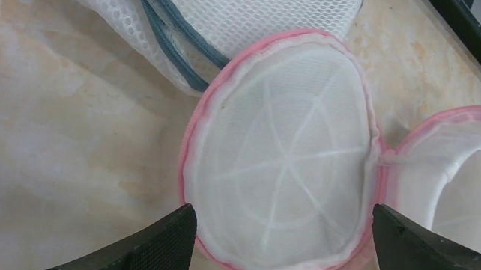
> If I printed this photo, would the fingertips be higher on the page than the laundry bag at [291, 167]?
no
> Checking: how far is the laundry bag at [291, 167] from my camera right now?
22.4 cm
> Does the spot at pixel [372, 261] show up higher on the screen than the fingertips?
no
